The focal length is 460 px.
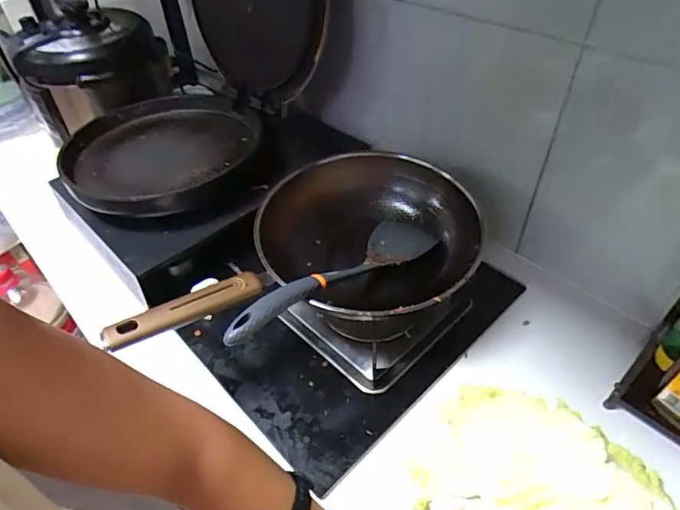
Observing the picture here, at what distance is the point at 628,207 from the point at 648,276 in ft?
0.34

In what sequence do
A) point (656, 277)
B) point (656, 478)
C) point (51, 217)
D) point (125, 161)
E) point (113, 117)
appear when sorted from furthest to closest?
point (51, 217) > point (113, 117) > point (125, 161) > point (656, 277) > point (656, 478)

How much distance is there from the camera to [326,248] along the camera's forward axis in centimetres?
69.8

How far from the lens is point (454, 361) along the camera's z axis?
0.64 metres

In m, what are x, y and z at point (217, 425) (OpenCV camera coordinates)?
(-0.094, 0.131, 0.348)

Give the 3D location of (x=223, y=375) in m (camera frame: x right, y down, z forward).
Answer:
(-0.161, 0.165, 0.627)

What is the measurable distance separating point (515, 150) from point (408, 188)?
0.988 feet

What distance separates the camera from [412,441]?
582 mm

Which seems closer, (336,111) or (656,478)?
(656,478)

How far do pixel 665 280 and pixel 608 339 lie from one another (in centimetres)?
11.1

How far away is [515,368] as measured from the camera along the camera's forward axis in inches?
25.43

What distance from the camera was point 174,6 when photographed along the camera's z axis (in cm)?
108.7

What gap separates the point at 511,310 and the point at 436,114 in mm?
388

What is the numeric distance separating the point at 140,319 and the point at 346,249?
12.53 inches

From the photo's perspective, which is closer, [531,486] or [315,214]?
[531,486]

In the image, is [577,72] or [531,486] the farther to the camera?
[577,72]

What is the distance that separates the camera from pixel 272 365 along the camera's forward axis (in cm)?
63.2

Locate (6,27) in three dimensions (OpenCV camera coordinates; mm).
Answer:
(-746, -510, 1019)

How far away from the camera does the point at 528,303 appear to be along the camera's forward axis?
70.9 centimetres

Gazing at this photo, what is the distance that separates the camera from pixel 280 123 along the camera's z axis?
86.1 centimetres

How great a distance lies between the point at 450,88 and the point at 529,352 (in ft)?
1.49

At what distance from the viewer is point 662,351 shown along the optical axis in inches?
23.33

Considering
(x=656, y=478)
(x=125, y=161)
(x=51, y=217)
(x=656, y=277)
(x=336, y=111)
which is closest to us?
(x=656, y=478)
